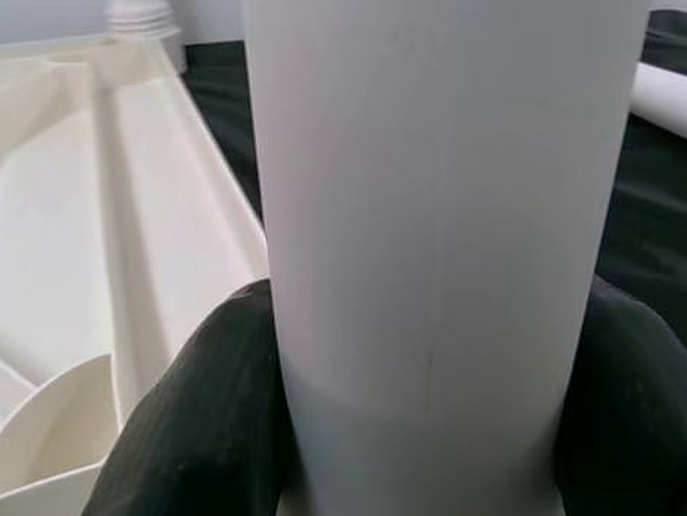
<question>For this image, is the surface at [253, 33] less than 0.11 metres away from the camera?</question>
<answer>Yes.</answer>
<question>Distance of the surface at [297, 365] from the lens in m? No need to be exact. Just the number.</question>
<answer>0.06</answer>
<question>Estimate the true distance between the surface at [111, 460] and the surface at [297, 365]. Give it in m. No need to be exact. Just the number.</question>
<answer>0.02</answer>
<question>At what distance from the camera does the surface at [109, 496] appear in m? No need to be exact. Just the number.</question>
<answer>0.06</answer>
